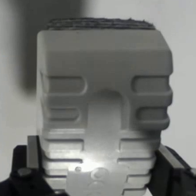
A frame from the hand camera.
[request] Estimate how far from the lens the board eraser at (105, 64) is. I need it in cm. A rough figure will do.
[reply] 13 centimetres
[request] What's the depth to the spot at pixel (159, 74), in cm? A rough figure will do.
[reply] 14 centimetres
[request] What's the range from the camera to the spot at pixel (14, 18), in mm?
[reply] 229 millimetres
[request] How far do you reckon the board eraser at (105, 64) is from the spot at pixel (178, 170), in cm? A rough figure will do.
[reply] 6 centimetres
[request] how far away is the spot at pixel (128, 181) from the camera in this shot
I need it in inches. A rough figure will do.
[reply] 6 inches
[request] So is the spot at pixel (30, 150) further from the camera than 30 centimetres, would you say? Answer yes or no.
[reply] no
